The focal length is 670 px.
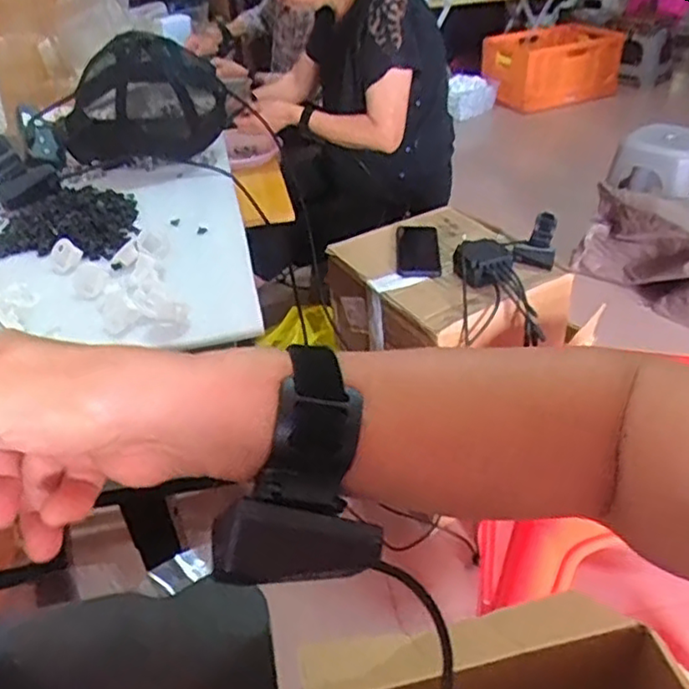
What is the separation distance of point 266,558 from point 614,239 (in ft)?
6.78

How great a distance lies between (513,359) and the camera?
323mm

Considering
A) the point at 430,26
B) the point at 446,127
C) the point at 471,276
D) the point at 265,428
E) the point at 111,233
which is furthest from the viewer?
the point at 446,127

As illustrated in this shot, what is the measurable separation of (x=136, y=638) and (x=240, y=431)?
0.666 feet

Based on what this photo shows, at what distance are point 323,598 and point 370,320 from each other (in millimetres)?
499

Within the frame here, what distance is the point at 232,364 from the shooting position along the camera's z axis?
0.28 m

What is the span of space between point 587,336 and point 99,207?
4.245ft

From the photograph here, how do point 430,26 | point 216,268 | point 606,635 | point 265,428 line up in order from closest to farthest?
1. point 265,428
2. point 606,635
3. point 216,268
4. point 430,26

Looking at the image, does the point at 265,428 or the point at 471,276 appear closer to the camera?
the point at 265,428

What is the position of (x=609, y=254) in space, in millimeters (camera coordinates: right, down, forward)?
(832, -282, 2096)

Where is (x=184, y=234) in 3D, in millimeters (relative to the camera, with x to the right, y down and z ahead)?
(-168, -115, 702)

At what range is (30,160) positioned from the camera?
0.83 meters

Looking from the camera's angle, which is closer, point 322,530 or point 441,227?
point 322,530

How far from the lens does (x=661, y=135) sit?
2.57 meters

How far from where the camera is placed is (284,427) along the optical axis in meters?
0.28

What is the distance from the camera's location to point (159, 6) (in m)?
2.32

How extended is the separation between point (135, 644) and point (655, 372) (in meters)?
0.33

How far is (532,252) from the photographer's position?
3.841 ft

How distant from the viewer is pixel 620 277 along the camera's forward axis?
2094mm

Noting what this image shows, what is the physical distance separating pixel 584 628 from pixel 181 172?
25.86 inches

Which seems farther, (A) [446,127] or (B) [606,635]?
(A) [446,127]

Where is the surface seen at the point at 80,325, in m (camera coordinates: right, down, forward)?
(-0.221, -0.016, 0.560)

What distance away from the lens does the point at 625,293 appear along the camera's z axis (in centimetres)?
201.7
